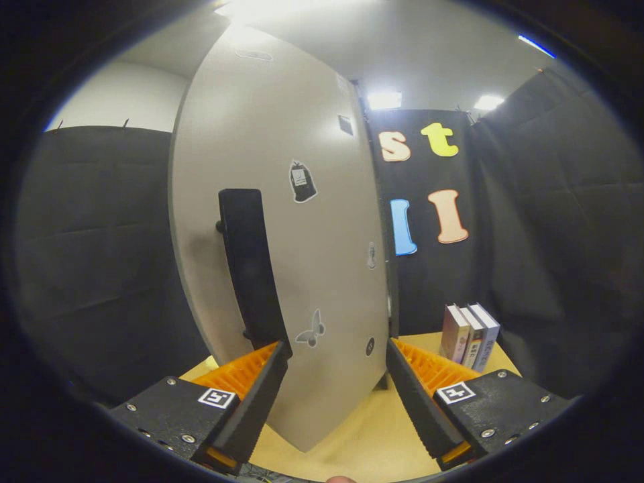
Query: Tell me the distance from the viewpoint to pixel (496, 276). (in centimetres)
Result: approx. 82.6cm
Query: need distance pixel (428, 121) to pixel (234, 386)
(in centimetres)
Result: approx. 138.1cm
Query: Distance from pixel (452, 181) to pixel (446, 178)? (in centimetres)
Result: approx. 3.6cm
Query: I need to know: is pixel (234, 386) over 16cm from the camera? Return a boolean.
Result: false
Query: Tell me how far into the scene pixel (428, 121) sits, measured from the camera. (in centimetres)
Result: approx. 95.3cm
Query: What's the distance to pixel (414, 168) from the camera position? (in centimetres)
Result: approx. 96.2cm
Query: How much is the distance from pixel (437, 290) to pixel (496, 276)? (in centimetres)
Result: approx. 33.4cm
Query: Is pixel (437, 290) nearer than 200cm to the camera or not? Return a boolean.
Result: true
